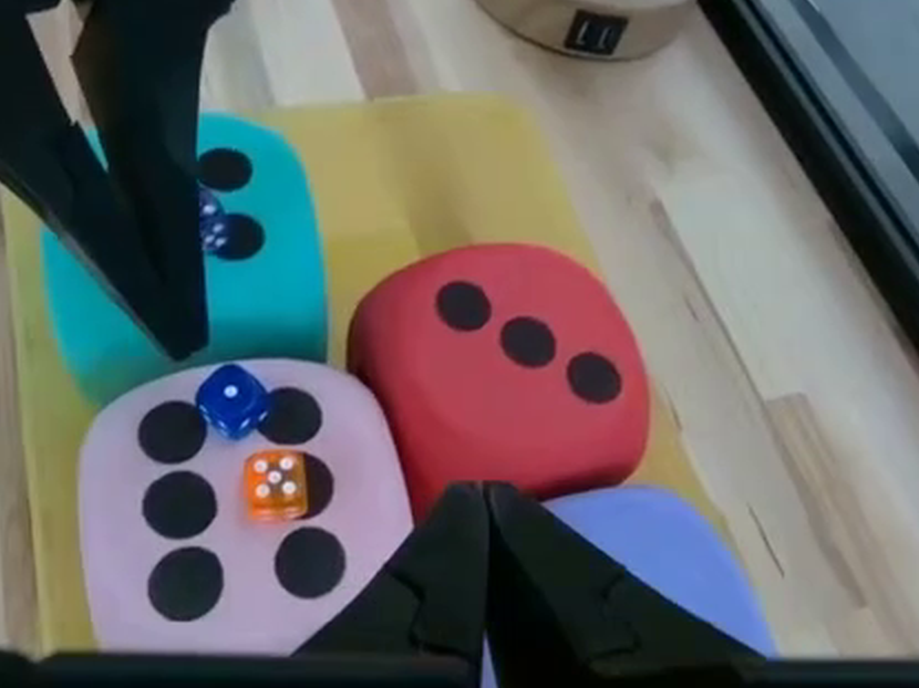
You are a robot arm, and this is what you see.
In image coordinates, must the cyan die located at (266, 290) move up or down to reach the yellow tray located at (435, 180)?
Up
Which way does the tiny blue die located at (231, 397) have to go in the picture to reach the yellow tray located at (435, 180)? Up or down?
Up
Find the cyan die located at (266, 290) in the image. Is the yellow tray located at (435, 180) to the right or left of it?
Right
